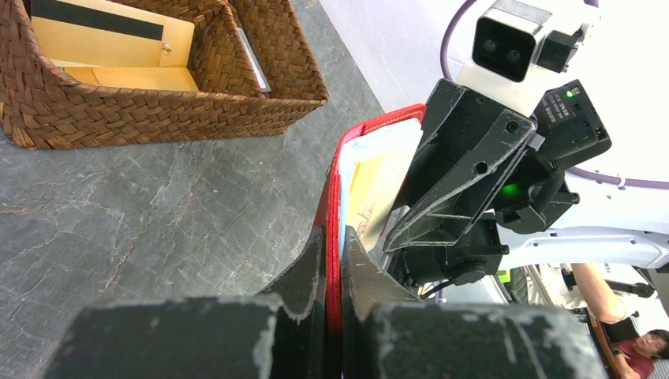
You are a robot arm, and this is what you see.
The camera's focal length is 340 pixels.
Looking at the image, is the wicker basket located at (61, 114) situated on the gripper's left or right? Left, I think.
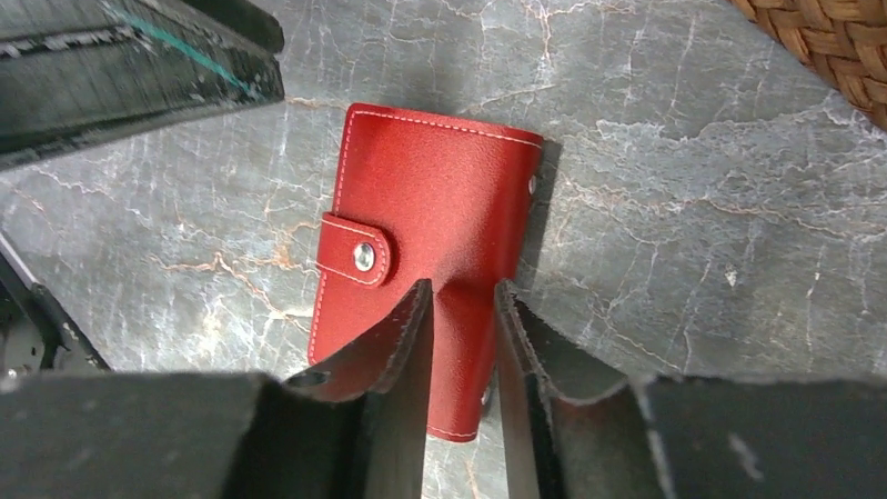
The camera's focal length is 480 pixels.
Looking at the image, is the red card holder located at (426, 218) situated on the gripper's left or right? Left, I think.
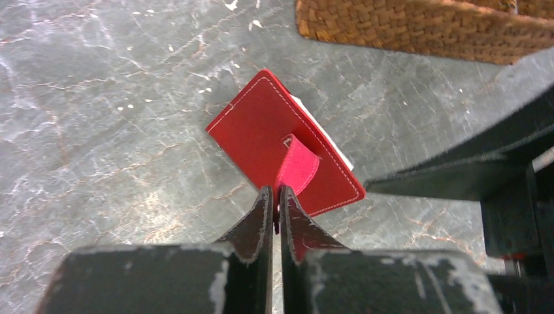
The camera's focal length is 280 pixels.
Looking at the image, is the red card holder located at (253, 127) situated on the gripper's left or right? Left, I think.
